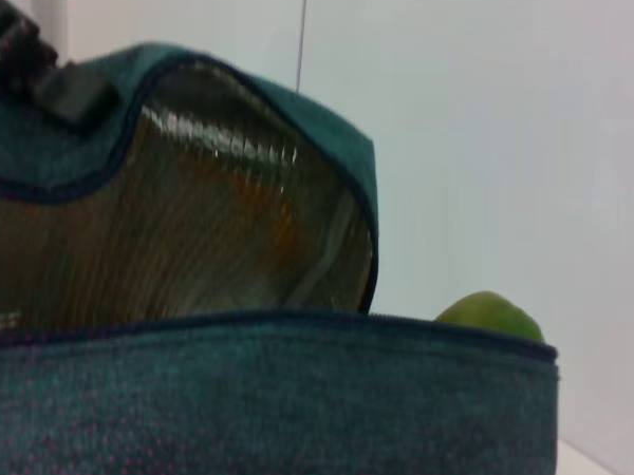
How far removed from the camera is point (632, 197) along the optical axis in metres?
0.347

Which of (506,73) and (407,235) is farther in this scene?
(407,235)

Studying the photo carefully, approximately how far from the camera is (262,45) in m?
0.585

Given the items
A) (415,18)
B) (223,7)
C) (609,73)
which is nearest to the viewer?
(609,73)

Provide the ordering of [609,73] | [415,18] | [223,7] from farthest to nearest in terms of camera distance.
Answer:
[223,7] → [415,18] → [609,73]

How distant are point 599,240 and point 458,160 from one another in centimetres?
10.7

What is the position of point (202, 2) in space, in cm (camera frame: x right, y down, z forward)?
(-11.8, -24.2, 66.6)

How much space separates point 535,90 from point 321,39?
0.657 feet

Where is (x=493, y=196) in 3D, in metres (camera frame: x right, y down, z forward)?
(0.114, -0.026, 0.414)

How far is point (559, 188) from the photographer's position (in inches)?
14.89

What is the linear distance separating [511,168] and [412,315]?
0.504ft

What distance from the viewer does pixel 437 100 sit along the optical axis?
43.5 cm

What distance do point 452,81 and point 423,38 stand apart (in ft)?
0.128

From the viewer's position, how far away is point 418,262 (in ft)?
1.572

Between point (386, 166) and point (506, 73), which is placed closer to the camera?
point (506, 73)

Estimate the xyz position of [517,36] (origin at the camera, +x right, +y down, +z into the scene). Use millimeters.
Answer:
(119, -119, 383)

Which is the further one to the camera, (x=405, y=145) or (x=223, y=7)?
(x=223, y=7)

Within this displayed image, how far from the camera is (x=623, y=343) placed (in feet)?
1.205

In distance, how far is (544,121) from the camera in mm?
378

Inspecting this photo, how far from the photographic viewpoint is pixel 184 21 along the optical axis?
0.706 m

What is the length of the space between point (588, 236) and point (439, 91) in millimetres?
138

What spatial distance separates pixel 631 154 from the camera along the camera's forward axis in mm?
343

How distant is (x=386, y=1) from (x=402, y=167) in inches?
4.62
